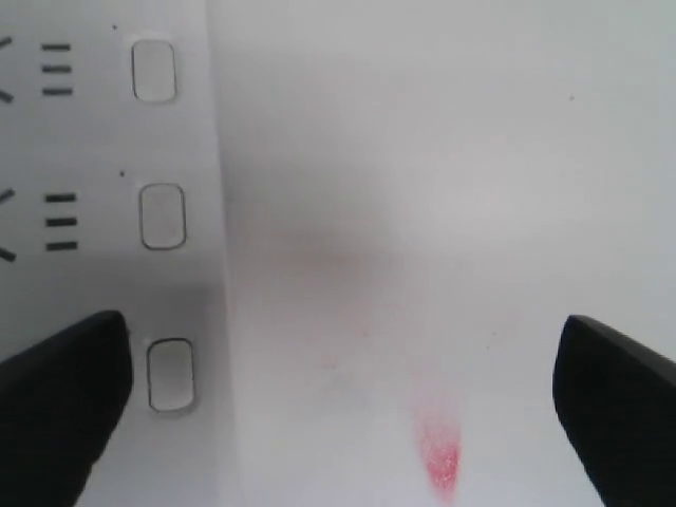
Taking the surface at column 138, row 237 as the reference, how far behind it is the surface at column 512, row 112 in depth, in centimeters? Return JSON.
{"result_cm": 6.4}
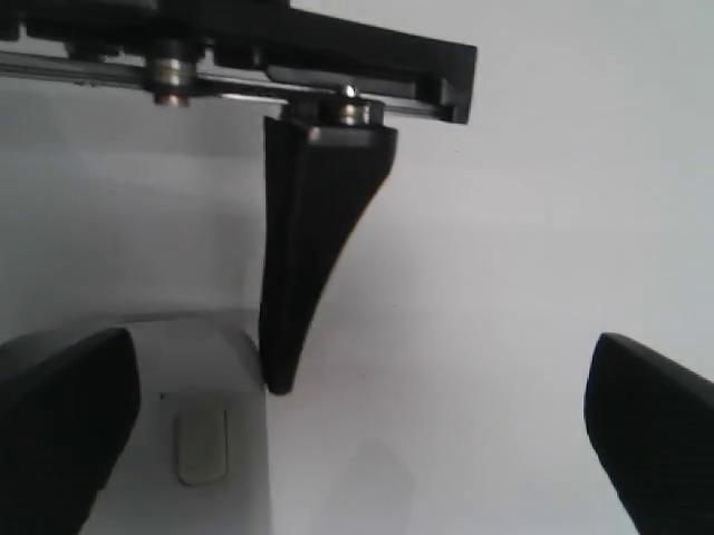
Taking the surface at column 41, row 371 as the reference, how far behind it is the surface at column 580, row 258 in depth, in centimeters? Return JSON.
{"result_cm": 11.9}
